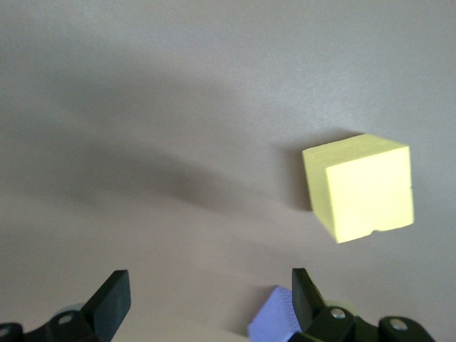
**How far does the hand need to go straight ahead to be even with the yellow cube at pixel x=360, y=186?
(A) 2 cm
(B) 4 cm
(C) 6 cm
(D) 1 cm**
B

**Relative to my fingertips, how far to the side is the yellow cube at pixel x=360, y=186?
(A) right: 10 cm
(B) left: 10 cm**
A

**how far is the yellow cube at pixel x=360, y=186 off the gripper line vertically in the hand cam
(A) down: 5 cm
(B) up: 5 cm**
B

